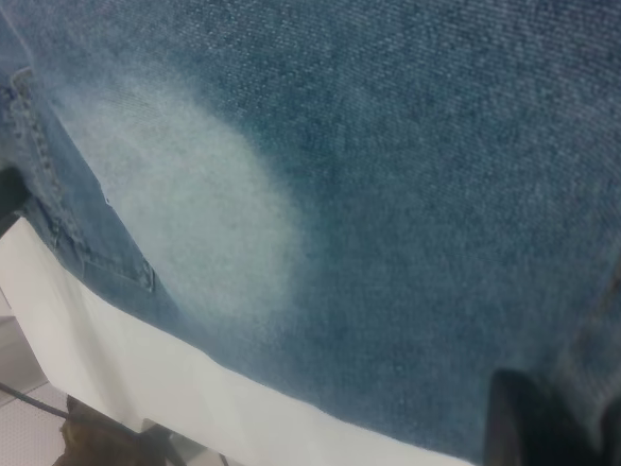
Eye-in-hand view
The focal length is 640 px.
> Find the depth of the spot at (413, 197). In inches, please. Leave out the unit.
6.3
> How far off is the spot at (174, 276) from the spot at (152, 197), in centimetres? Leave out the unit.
3.6
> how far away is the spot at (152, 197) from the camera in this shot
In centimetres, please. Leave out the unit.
25.0
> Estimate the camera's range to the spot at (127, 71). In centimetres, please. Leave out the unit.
21.7
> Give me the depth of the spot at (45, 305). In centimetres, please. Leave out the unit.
61.9
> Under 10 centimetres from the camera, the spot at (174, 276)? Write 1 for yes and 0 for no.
0
